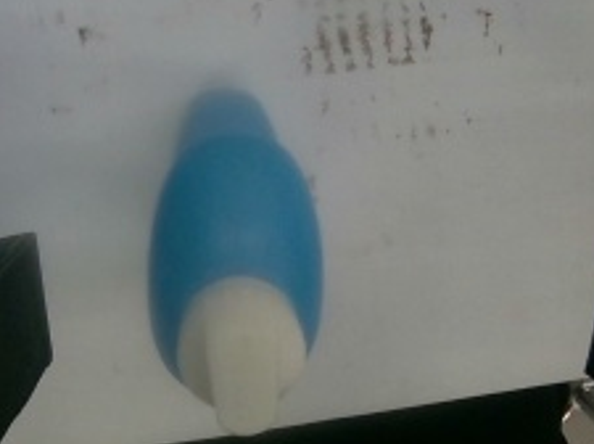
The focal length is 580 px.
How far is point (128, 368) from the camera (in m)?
0.35
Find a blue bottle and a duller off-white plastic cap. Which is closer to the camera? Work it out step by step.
Blue bottle: at (236, 236), depth ≈ 16.0 cm
Duller off-white plastic cap: at (241, 352), depth ≈ 14.0 cm
Comparison: 14.0 < 16.0
Closer to the camera: duller off-white plastic cap
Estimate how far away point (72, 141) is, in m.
0.31
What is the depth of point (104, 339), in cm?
34.6
